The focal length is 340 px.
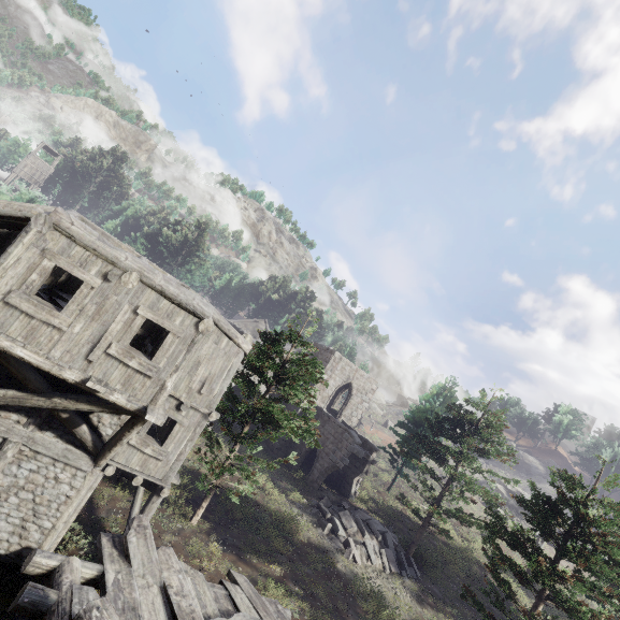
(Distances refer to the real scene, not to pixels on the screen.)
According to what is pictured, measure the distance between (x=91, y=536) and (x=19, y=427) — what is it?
5.15 meters

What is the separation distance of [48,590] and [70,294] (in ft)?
45.7

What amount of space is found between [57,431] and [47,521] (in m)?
2.69

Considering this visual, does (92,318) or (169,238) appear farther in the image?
(169,238)

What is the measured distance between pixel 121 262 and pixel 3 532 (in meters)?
8.54

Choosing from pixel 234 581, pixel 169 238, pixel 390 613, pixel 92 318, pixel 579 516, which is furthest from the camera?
pixel 169 238

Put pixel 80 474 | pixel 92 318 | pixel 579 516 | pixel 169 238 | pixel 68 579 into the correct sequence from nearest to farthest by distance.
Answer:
pixel 68 579, pixel 92 318, pixel 80 474, pixel 579 516, pixel 169 238

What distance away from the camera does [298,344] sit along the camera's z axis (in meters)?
15.7

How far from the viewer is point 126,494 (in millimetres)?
15003

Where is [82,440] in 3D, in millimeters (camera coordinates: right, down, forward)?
(-6609, 3763, 9803)

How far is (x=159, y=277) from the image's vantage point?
8855 millimetres

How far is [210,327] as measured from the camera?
952 centimetres

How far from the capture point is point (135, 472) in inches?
439

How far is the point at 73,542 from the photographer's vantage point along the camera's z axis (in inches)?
447

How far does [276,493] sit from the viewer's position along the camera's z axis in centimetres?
2159

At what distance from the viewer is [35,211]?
7953mm

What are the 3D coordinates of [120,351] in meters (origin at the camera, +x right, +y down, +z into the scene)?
(-4.78, 1.06, 8.52)

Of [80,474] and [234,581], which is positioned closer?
[234,581]

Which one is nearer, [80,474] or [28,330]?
[28,330]

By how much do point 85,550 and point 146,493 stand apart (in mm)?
4799

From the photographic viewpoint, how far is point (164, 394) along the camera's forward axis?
913 cm

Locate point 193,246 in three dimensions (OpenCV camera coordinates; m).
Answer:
(-16.91, -9.20, 49.07)

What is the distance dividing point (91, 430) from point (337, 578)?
12954mm
